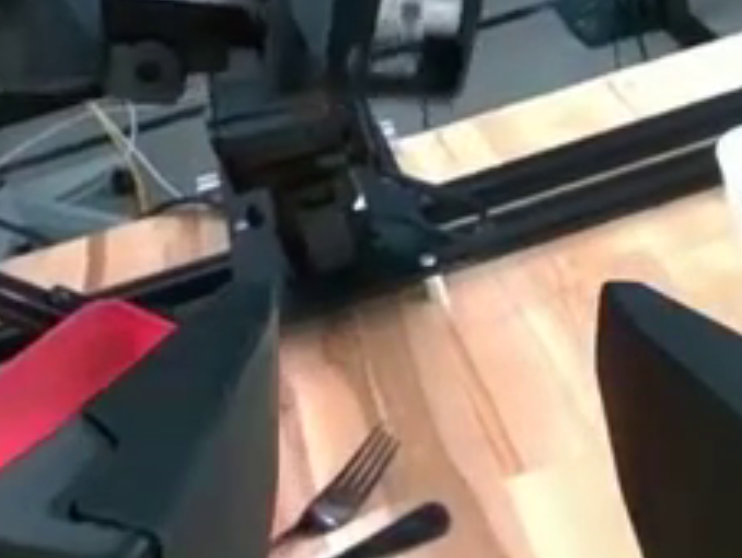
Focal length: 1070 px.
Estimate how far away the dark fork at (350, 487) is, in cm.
55.2
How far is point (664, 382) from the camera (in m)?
0.087
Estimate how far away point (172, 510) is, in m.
0.061
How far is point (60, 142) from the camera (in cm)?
302.3
